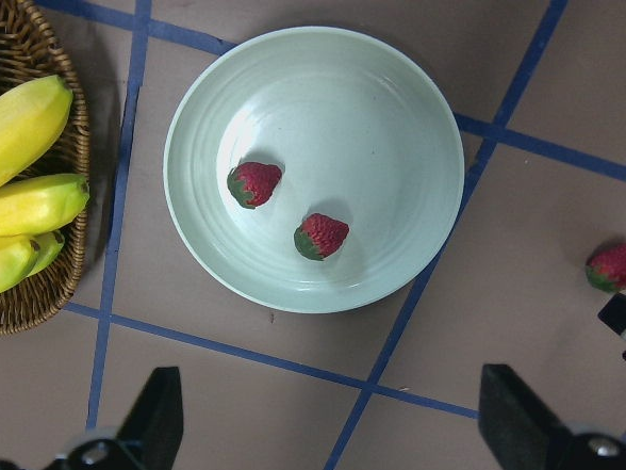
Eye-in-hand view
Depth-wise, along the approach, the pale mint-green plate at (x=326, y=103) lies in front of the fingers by 0.187 m.
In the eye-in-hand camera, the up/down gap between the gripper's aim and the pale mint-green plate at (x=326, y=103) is 0.099 m up.
